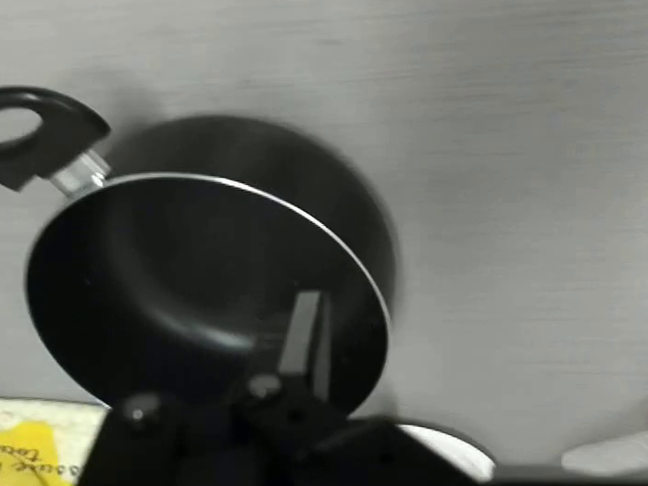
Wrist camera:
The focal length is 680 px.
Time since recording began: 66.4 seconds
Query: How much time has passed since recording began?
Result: 66.4 seconds have passed since recording began.
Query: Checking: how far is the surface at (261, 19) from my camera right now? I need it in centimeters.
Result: Maybe 43.4 centimetres.
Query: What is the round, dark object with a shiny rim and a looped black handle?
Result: It is a cooking pot.
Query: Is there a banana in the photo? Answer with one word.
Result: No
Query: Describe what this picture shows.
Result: A black pot with a looped handle sits tilted on a grey surface, with a dark gripper reaching in from the bottom and a patch of yellow with printed text in the lower left corner.
